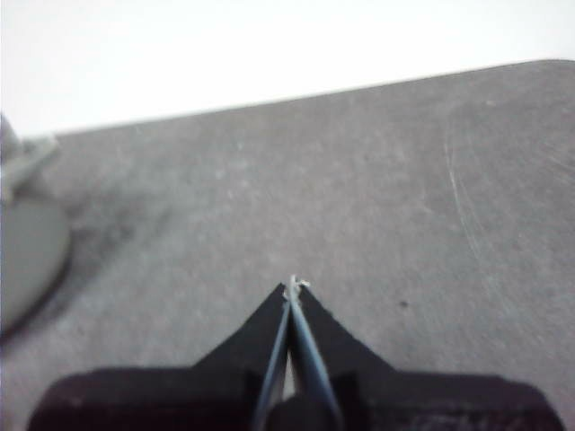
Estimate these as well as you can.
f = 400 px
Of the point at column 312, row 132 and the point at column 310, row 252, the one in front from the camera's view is the point at column 310, row 252.
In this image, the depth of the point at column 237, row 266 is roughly 36.0cm.
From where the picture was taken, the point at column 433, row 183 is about 42.4cm away.
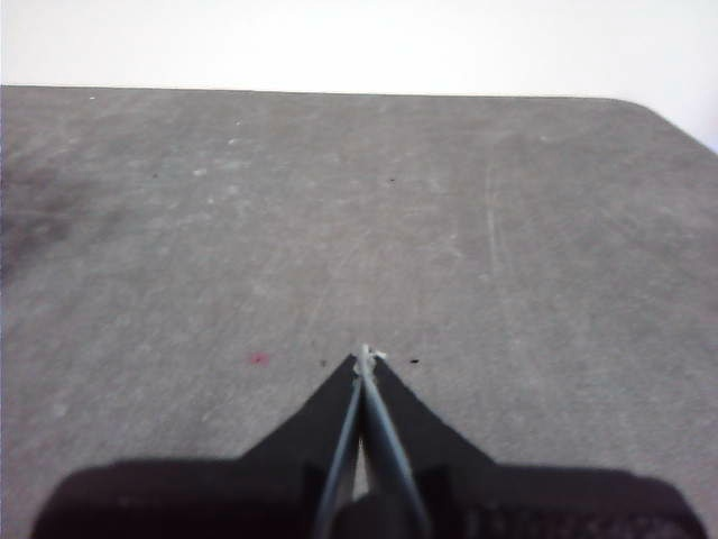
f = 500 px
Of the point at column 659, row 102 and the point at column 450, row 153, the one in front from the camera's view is the point at column 450, row 153.
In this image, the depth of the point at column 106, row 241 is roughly 38.6cm.
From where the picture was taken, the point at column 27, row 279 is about 34.5cm away.
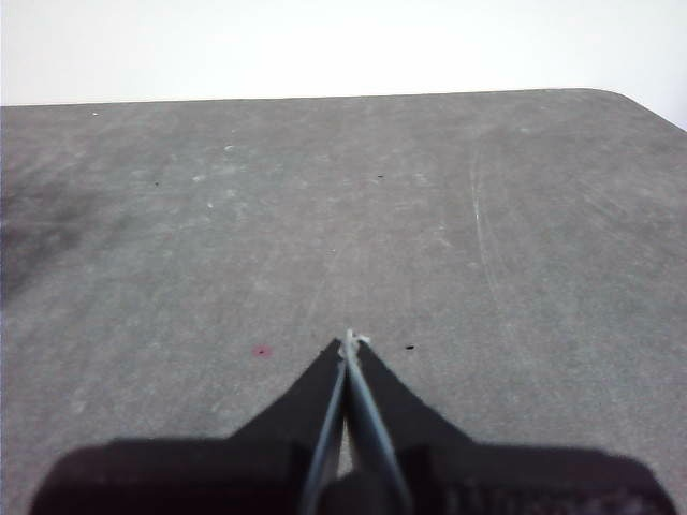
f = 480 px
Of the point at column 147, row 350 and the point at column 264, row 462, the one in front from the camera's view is the point at column 264, row 462.
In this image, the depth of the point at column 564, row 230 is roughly 40.7cm.
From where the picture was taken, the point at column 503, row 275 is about 35.6cm away.
